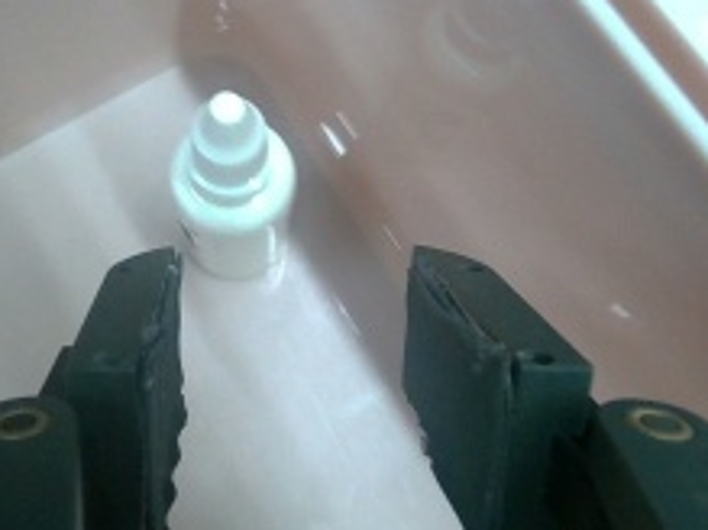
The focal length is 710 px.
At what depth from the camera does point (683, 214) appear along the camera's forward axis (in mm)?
112

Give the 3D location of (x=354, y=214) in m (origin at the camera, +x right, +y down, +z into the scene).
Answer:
(-0.001, -0.015, 0.217)

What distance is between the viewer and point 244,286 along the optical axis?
0.21m

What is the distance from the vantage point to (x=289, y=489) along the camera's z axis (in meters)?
0.20

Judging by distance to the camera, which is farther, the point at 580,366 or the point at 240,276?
the point at 240,276

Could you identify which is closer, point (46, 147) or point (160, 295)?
point (160, 295)

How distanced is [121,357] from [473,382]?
0.04 meters

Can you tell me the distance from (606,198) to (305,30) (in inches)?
3.78

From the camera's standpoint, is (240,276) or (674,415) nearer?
(674,415)

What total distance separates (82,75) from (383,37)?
9.4 centimetres

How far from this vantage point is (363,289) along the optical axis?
21.3 cm

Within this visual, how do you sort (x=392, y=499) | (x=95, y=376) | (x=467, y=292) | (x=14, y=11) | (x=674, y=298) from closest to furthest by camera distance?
(x=95, y=376) < (x=467, y=292) < (x=674, y=298) < (x=14, y=11) < (x=392, y=499)

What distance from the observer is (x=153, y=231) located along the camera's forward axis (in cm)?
20.8

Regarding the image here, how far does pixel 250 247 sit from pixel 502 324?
104 millimetres

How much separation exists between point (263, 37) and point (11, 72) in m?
0.07

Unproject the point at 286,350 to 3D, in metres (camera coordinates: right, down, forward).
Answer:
(-0.020, 0.025, 0.206)

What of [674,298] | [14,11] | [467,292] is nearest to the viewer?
[467,292]

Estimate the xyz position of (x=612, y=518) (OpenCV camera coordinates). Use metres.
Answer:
(0.023, 0.023, 0.068)

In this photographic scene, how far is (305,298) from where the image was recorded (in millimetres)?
210

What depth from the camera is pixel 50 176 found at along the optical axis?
206 millimetres

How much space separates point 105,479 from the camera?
0.234ft

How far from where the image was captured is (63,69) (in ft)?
0.61
